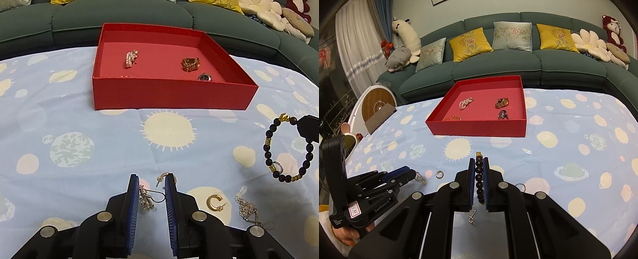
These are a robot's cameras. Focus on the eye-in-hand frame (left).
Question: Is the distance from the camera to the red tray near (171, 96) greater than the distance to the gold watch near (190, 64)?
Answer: no

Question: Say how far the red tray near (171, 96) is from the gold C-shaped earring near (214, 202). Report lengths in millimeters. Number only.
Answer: 141

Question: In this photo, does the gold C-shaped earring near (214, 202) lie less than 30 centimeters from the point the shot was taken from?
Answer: yes

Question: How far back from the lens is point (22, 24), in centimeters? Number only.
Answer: 62.1

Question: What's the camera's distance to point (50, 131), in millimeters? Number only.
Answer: 201

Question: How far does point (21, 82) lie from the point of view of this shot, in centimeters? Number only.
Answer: 25.8

